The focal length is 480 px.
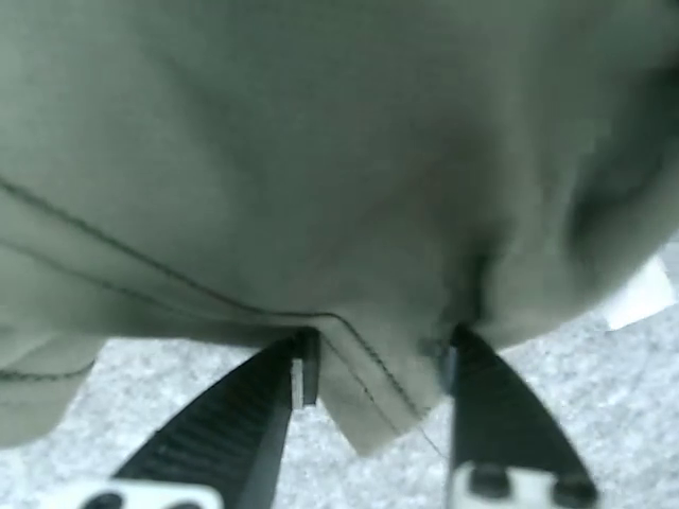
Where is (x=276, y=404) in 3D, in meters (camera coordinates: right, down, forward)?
(-0.013, 0.032, 0.102)

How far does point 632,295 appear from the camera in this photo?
11.9 cm

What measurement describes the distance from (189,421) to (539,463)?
63 mm

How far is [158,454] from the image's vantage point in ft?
0.277

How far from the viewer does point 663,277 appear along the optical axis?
118 millimetres

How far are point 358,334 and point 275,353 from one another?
0.99 inches

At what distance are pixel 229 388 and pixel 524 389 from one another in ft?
0.199

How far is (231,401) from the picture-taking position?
99mm

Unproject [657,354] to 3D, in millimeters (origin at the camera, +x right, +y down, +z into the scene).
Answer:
(86, 27, 130)

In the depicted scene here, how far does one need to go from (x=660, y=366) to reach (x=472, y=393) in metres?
0.071

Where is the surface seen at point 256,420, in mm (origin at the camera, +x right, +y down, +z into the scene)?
(-16, 32, 94)

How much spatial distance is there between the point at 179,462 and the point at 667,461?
148 mm

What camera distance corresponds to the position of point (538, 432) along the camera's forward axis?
86 millimetres

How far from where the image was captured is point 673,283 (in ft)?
0.393

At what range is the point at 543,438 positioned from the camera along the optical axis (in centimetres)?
8.4

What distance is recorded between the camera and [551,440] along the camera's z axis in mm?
84

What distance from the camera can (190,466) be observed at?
8.3 centimetres
